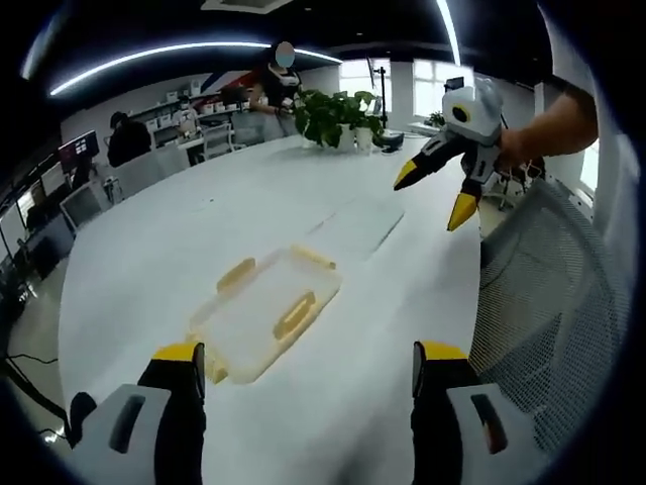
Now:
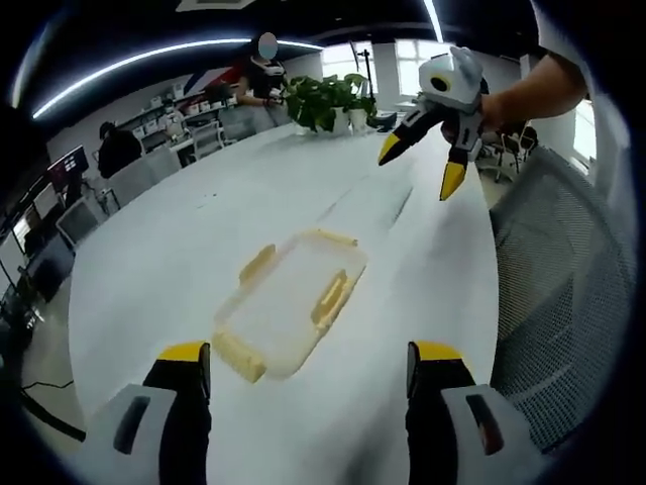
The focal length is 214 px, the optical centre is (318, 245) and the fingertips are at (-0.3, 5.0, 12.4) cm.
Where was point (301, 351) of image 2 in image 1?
[261, 362]
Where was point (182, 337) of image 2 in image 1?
[164, 337]
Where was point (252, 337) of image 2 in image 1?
[219, 343]
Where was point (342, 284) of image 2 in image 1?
[309, 305]
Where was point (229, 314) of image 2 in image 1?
[204, 318]
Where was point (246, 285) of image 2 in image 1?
[225, 292]
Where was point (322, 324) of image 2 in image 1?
[284, 340]
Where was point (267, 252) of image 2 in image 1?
[247, 264]
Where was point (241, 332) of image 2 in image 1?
[211, 337]
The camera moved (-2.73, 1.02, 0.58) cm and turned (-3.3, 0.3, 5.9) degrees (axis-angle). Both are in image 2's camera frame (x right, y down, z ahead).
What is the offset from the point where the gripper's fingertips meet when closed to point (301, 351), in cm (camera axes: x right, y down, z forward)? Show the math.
Match in image 1: (261, 362)
Lens distortion: too large to triangulate
Estimated depth ≈ 17.8 cm
Right of the camera ≈ -1.6 cm
Down from the camera ≈ 9.7 cm
From the fingertips = (right, down, depth) − fingertips = (-1.6, 9.7, 17.8) − (-0.3, 5.0, 12.4) = (-1.3, 4.7, 5.4) cm
Would closing now pinch that exact spot? no
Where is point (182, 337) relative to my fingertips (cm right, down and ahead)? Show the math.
Match in image 1: (164, 337)
Lens distortion: too large to triangulate
Estimated depth ≈ 19.4 cm
Right of the camera ≈ -15.8 cm
Down from the camera ≈ 10.8 cm
From the fingertips = (right, down, depth) − fingertips = (-15.8, 10.8, 19.4) − (-0.3, 5.0, 12.4) = (-15.5, 5.8, 7.0) cm
Would closing now pinch that exact spot? no
